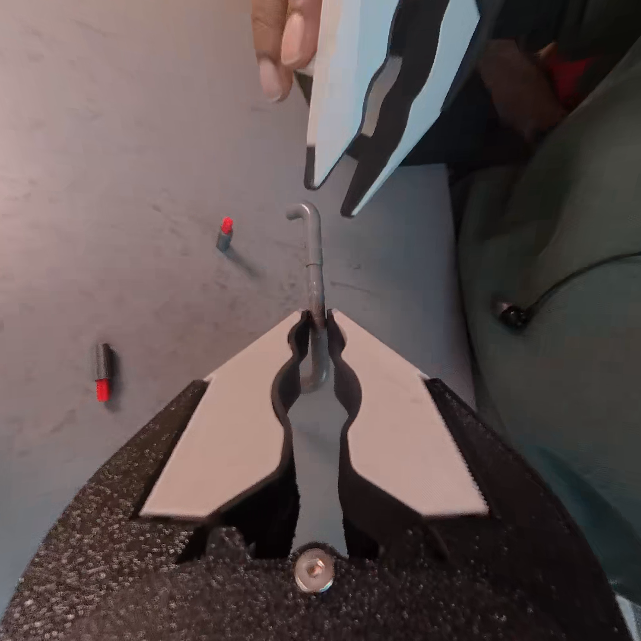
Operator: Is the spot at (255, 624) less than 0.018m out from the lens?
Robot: No
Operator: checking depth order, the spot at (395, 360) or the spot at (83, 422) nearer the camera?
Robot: The spot at (395, 360)
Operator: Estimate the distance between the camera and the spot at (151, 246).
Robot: About 0.183m
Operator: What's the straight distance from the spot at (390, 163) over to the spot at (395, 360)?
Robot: About 0.098m
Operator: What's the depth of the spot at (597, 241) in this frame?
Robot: About 0.183m
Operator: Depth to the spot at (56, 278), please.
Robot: About 0.161m
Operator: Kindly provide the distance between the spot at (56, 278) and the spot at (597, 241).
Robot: About 0.265m
